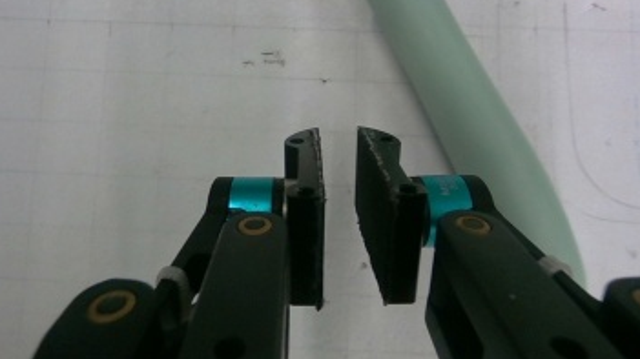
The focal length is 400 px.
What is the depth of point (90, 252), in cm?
14.5
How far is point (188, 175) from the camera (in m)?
0.147
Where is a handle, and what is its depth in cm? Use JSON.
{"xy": [458, 84], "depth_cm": 13.7}
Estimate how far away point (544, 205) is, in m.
0.126
